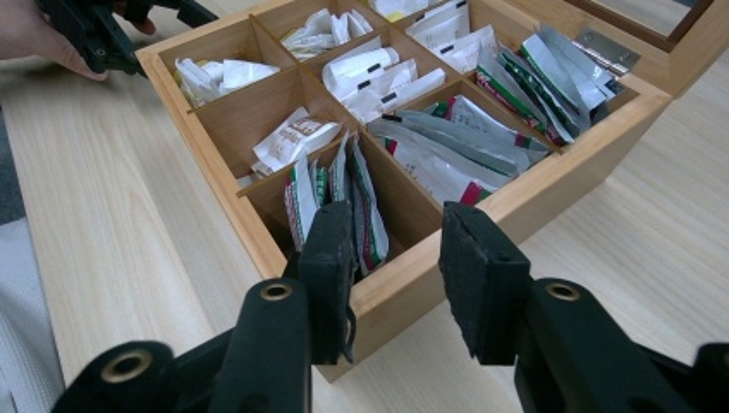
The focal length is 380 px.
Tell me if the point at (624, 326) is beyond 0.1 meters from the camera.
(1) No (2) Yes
(2)
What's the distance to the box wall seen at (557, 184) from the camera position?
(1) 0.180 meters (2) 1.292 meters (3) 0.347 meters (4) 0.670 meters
(1)
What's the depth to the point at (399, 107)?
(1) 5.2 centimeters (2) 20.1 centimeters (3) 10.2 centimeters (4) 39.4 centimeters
(2)
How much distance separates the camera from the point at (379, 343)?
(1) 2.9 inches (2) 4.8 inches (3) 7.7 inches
(3)
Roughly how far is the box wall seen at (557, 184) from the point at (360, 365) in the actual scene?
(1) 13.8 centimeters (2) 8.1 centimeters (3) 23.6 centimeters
(1)
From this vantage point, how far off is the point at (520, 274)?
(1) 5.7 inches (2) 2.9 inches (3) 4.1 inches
(2)
